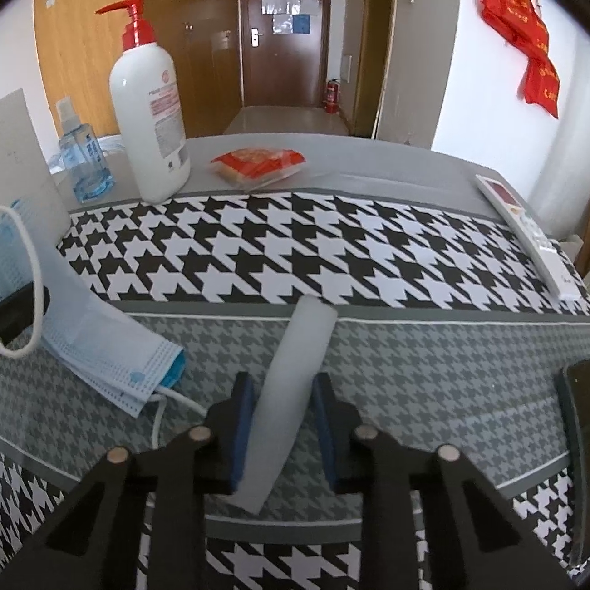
nearer item, the crinkly red snack packet vs the blue face mask - The blue face mask
object width the white foam roll - 2.2 cm
the glossy white pump bottle depth (from camera) - 16.4 cm
range the glossy white pump bottle at (152, 122) to the tablecloth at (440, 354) - 25.8 cm
